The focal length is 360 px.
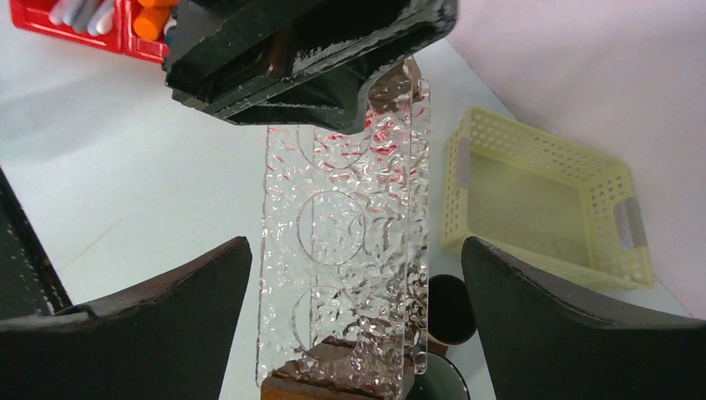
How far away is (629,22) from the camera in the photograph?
1.609 ft

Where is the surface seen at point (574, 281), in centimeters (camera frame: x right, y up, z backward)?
(30.8, -11.1, -49.9)

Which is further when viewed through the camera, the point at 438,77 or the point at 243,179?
the point at 438,77

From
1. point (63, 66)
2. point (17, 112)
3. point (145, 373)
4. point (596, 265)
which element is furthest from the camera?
point (596, 265)

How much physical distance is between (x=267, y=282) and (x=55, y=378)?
0.12 m

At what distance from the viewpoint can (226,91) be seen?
11.9 cm

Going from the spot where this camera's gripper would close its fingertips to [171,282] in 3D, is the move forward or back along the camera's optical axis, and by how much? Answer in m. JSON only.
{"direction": "back", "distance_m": 0.056}

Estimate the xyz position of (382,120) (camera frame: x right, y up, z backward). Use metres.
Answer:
(0.012, 0.036, -0.159)

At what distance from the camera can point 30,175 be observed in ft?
1.28

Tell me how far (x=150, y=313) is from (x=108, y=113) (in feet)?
1.55

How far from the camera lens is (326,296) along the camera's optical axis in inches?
6.49

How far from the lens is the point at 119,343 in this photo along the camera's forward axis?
0.220 feet

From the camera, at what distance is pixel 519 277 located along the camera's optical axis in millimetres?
98

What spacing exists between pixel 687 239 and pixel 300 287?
2.203 ft

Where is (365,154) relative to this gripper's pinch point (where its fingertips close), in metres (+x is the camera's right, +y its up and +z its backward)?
(0.005, 0.038, -0.011)

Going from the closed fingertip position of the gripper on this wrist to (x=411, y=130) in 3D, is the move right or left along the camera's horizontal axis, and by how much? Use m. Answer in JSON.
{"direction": "right", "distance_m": 0.025}

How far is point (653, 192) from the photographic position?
0.56 metres

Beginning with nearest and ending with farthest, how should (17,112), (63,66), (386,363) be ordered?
(386,363), (17,112), (63,66)

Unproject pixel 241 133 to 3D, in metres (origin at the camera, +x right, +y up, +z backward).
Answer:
(-0.155, 0.092, -0.486)

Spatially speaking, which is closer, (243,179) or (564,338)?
(564,338)

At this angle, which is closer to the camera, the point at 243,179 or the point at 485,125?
the point at 243,179

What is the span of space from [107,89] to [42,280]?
0.25 m

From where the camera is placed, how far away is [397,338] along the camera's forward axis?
0.15 m

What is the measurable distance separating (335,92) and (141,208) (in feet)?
1.20

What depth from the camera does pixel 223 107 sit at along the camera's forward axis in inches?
5.05

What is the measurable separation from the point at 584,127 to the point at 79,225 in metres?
0.73

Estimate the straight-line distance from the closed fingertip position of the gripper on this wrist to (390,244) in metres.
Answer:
0.02
